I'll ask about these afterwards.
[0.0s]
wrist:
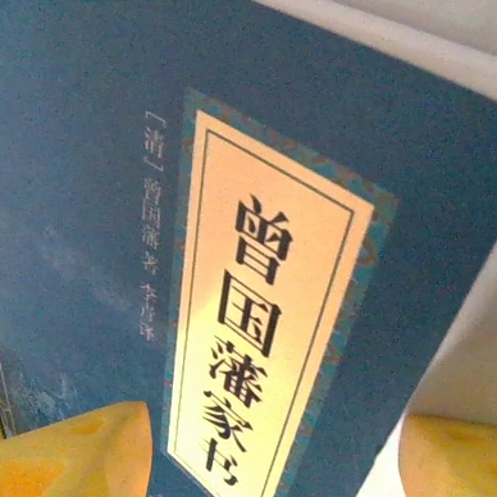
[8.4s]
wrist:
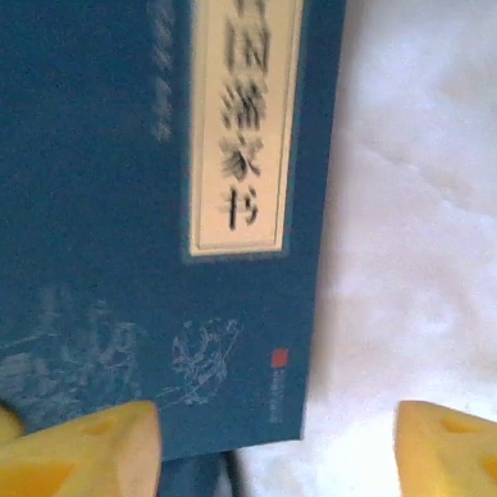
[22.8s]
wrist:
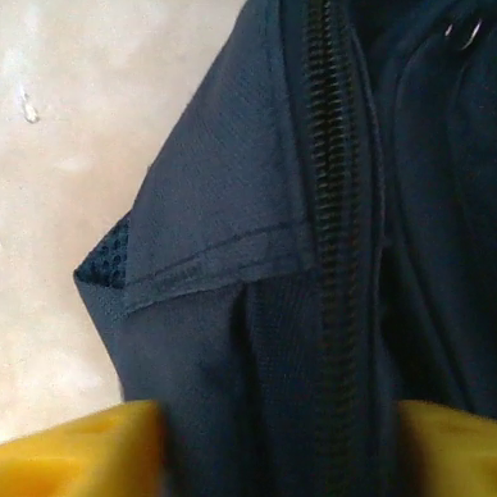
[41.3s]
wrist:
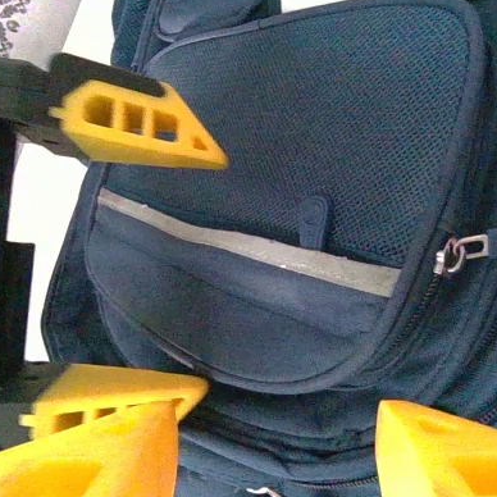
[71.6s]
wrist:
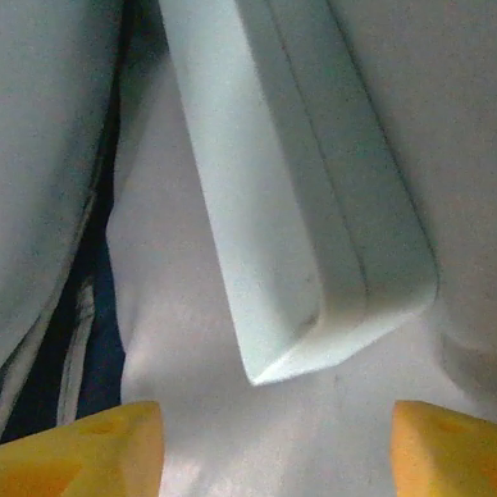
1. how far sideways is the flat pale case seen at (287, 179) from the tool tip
Right by 0.2 centimetres
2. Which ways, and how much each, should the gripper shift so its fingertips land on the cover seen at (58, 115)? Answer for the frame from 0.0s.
Left by 4.6 centimetres, then up by 4.9 centimetres, then forward by 3.7 centimetres
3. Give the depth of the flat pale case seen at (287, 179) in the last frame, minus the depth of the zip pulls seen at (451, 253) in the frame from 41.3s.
-6.8 centimetres
